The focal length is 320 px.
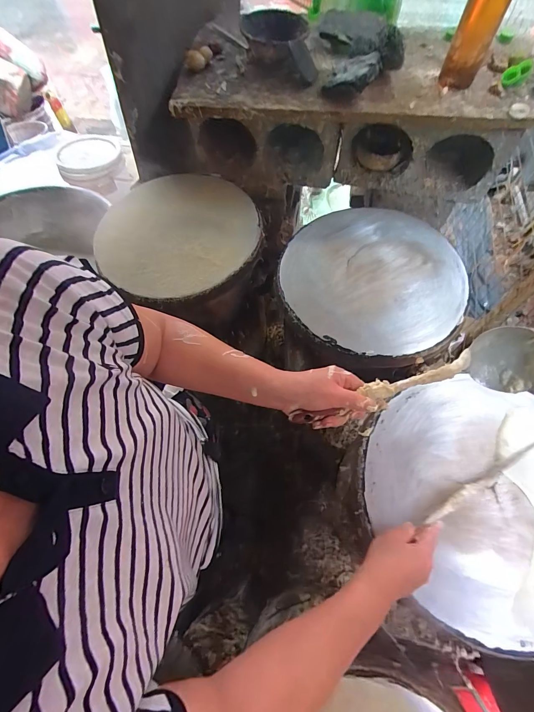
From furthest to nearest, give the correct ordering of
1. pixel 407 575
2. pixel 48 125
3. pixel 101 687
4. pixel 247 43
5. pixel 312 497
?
pixel 48 125 > pixel 312 497 > pixel 247 43 > pixel 407 575 > pixel 101 687

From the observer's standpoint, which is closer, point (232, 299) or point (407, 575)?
point (407, 575)

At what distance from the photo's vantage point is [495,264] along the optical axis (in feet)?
5.443

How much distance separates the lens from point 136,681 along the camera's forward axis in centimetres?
22.7

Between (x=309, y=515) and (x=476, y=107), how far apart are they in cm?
130.7

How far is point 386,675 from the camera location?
0.402 meters

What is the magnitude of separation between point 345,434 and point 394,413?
495mm

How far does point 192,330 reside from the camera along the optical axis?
0.427 meters

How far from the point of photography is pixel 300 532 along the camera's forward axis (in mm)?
1238

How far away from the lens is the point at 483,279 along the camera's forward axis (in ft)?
5.589

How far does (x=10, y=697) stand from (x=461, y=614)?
497 mm

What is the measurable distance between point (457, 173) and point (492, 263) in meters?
1.150

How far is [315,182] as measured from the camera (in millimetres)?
854

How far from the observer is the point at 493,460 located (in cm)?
48.7

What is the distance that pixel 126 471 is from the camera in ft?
0.846

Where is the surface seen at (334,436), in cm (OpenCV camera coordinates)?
(21.6, 25.8, 101.6)

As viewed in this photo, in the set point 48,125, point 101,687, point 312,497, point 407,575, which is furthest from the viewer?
point 48,125

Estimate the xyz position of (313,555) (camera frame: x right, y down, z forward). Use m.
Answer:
(0.128, 0.551, 0.880)

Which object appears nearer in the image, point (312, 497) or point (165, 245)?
point (165, 245)

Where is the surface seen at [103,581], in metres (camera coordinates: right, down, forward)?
(-0.113, 0.156, 0.221)

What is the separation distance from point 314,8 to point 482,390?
3.298 ft

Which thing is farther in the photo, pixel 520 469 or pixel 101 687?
pixel 520 469

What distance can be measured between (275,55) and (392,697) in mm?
1090
